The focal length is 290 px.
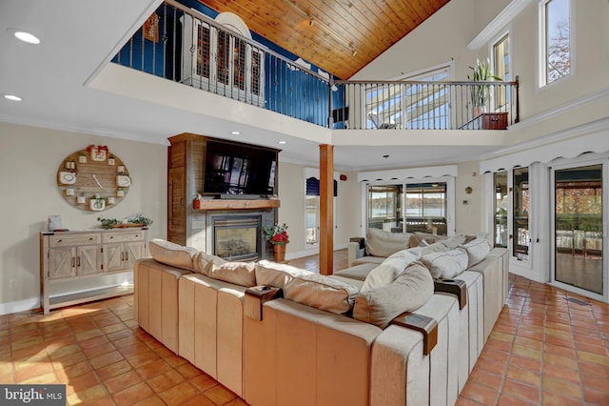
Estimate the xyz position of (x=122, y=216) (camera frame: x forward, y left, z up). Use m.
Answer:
(4.52, 2.86, -0.22)

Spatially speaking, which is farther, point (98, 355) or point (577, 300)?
point (577, 300)

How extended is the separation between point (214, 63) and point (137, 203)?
256 cm

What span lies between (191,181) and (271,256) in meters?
2.40

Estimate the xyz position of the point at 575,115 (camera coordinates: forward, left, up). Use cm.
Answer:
(398, -374, 120)

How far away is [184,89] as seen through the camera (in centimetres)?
323

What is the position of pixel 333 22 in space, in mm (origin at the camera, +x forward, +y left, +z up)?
(6105, -615, 3819)

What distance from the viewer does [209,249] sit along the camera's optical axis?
5.09 metres

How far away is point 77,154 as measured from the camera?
4.11 metres

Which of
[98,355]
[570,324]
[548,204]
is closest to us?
[98,355]

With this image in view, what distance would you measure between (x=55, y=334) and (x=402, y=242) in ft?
14.5

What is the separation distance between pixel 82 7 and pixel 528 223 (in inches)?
250

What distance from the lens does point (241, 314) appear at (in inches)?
71.9

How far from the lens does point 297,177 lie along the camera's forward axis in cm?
718

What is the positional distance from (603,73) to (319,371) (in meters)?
4.91

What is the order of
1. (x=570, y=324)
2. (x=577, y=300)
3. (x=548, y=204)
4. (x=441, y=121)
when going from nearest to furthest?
(x=570, y=324)
(x=577, y=300)
(x=548, y=204)
(x=441, y=121)

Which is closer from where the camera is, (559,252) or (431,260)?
(431,260)

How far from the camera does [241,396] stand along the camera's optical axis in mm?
1919

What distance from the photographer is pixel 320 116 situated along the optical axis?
7.57 meters

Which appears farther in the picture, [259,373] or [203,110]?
[203,110]

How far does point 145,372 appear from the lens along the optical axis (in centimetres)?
229

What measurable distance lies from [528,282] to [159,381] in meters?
5.49

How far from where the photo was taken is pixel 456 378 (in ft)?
6.00
